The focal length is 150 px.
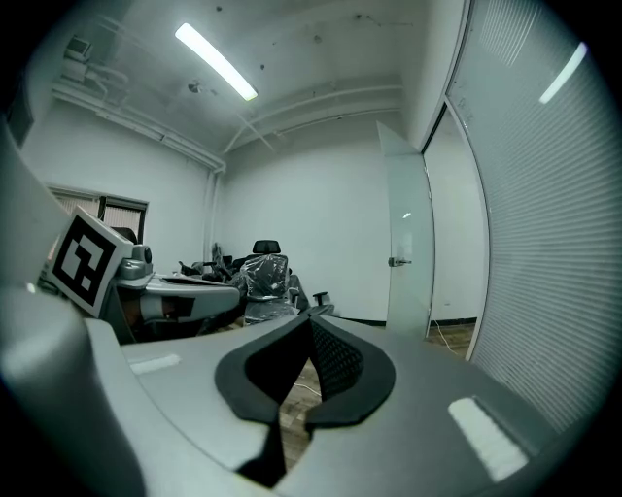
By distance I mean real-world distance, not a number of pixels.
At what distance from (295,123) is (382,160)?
4.995 feet

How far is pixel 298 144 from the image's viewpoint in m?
2.248

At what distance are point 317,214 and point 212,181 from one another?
2.246 meters

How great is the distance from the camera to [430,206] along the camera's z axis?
1.358m

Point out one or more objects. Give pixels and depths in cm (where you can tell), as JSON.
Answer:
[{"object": "small metal handle", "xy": [397, 260], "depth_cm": 101.1}, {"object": "glass door", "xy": [406, 243]}]

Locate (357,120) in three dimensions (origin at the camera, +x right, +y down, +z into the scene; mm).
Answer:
(755, -2059, 1934)

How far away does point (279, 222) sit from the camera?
228.3 cm

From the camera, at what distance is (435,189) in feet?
4.382

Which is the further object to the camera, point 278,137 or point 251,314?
point 278,137

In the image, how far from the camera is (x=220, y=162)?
7.557 ft

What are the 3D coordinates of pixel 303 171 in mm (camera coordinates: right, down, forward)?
(-121, -1183, 2191)

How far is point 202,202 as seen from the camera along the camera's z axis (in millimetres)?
2357

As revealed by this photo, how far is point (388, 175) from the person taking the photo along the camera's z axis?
39.85 inches

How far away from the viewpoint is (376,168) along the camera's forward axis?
6.025 feet

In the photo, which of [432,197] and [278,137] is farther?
[278,137]

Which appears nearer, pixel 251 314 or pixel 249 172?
pixel 251 314

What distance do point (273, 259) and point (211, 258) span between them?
170.4cm

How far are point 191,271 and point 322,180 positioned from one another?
2055 mm
